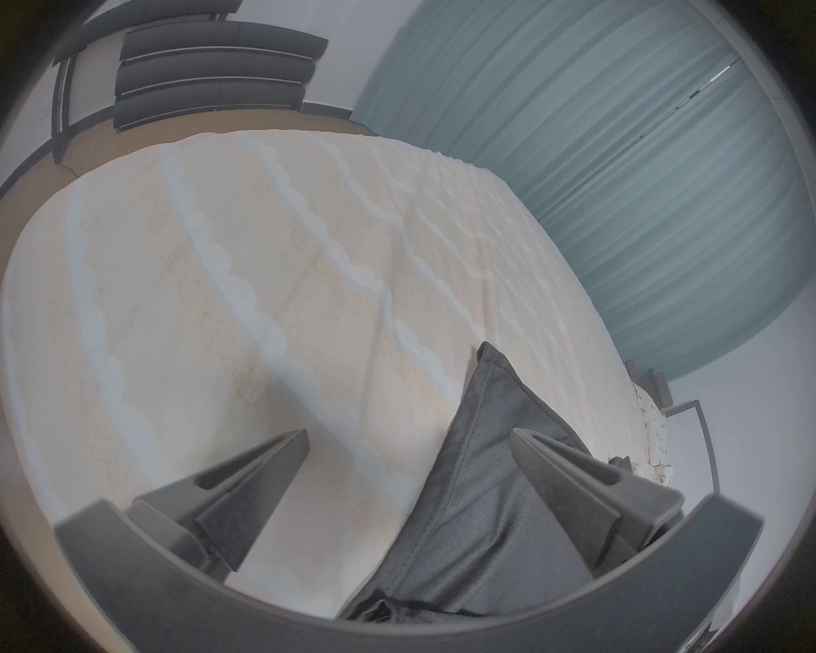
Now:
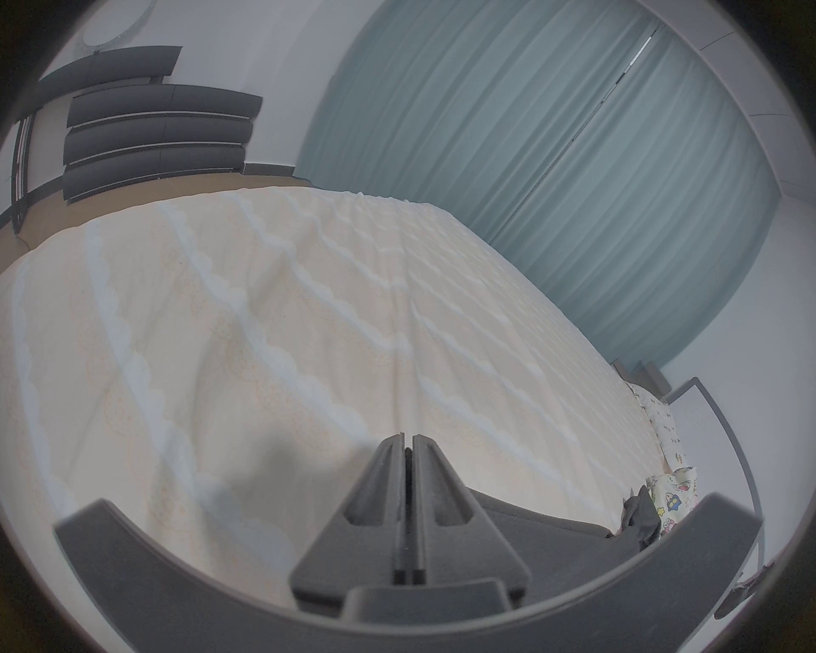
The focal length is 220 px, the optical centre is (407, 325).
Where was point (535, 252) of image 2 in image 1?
[578, 237]
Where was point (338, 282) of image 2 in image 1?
[442, 226]
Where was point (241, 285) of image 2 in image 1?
[392, 212]
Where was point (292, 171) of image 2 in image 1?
[349, 115]
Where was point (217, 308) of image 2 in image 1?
[384, 223]
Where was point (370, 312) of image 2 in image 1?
[464, 251]
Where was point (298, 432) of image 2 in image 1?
[439, 307]
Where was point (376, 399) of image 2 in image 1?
[474, 303]
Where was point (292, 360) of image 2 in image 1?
[429, 267]
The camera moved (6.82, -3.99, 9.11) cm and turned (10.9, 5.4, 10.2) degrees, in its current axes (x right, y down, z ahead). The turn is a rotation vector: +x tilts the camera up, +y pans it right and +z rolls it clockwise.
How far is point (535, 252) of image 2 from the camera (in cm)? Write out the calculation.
In image 1: (578, 237)
Lens distortion: too large to triangulate
Depth ~ 118.7 cm
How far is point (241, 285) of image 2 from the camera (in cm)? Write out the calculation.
In image 1: (392, 212)
Lens distortion: too large to triangulate
Depth ~ 13.6 cm
